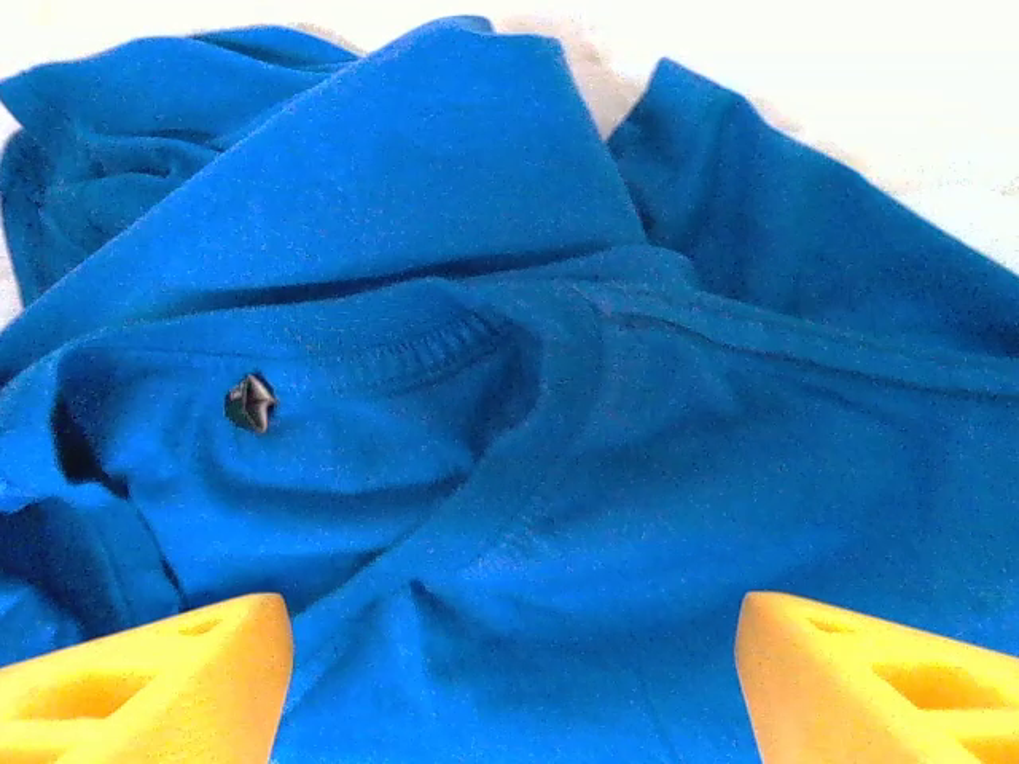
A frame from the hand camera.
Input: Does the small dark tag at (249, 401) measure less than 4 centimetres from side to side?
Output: yes
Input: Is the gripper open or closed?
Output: The gripper is open.
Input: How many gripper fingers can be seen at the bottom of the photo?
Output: Two gripper fingers can be seen.
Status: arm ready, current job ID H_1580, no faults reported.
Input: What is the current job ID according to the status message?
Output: The current job ID is H_1580.
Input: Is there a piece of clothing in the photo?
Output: Yes, there is a piece of clothing in the photo.
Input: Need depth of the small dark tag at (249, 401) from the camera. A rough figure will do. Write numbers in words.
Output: eighteen centimetres
